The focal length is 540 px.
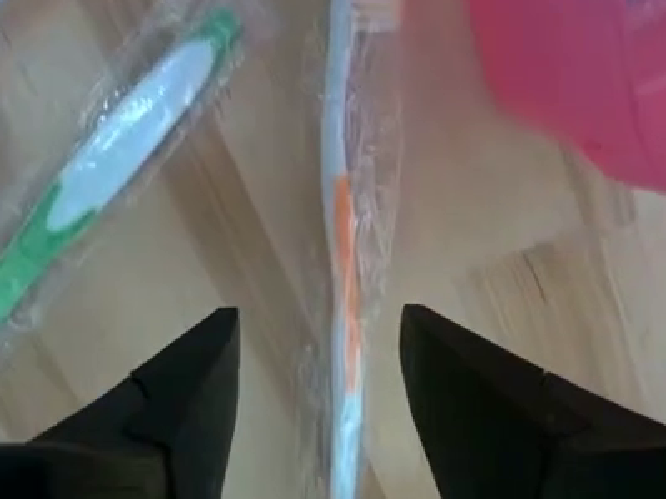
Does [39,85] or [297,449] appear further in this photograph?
[297,449]

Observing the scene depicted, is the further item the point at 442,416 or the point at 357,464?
the point at 357,464

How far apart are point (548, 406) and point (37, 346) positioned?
0.449ft

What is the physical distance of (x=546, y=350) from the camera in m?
0.171

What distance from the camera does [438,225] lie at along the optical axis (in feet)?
0.512

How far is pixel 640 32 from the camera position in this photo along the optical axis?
0.146m

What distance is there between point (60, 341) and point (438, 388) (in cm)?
11.2

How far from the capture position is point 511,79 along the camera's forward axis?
144mm

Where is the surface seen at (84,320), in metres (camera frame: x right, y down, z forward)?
(-0.071, 0.020, 0.149)

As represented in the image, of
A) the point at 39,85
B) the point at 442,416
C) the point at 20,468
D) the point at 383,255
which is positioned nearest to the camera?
the point at 20,468

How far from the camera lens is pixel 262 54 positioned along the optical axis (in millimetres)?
137

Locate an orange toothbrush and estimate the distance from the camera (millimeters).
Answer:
(340,230), 153 millimeters

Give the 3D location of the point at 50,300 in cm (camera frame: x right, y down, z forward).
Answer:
(-7.9, 1.4, 14.5)

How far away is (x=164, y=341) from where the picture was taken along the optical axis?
0.154 metres

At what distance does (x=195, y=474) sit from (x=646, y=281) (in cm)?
15.0

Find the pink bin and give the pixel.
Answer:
[658,72]

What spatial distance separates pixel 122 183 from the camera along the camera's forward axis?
135mm

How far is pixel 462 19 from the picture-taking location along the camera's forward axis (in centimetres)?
14.3

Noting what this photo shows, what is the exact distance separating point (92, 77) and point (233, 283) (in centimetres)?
6.6
